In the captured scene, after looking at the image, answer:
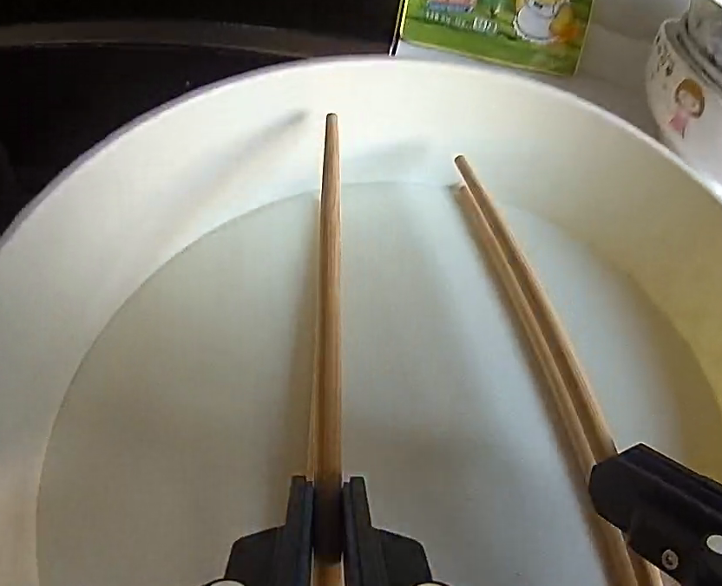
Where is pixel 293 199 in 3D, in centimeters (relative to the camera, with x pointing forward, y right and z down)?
(20.6, -2.6, -3.7)

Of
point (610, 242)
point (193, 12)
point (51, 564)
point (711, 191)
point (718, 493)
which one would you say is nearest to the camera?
point (718, 493)

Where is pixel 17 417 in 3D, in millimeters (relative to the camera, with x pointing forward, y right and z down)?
(128, -100, 34)

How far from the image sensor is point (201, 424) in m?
0.156

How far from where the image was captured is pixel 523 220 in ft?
0.714

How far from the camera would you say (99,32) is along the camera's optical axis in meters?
0.309

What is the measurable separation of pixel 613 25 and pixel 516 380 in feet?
0.982

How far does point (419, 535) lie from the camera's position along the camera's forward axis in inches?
5.80

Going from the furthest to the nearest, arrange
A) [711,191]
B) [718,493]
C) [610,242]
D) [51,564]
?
[610,242], [711,191], [51,564], [718,493]

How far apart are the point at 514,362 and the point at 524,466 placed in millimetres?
38

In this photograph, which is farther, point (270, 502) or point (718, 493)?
point (270, 502)

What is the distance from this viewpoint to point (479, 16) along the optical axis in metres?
0.313

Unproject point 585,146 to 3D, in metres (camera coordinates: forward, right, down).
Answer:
(0.191, 0.088, -0.059)

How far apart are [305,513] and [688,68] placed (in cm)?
30.4

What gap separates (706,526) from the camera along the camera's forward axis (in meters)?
0.095

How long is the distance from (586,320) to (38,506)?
208 mm

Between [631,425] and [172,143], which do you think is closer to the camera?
[172,143]

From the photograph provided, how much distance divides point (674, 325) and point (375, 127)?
0.151 metres

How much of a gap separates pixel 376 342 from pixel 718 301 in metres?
0.143

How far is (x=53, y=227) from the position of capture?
0.131 m

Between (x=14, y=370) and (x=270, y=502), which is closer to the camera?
(x=14, y=370)

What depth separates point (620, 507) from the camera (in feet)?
0.398

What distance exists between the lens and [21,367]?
12.9cm
